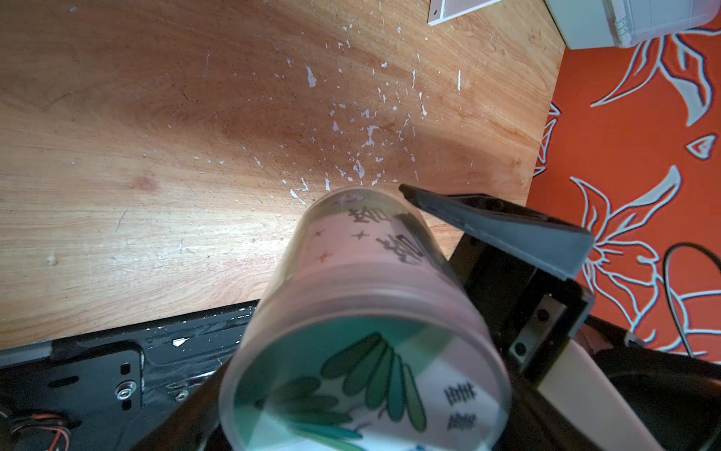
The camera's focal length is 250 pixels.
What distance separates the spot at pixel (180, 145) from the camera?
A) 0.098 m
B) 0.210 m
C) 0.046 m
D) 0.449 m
B

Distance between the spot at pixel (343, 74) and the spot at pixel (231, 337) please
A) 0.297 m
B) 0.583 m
A

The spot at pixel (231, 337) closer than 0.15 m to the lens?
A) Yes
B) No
B

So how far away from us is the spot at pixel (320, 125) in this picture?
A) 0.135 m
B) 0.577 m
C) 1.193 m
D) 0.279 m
D

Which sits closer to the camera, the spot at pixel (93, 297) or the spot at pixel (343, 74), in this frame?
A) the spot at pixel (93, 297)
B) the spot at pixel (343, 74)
A

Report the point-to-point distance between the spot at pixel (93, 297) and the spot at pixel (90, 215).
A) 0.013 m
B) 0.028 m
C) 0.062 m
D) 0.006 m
C

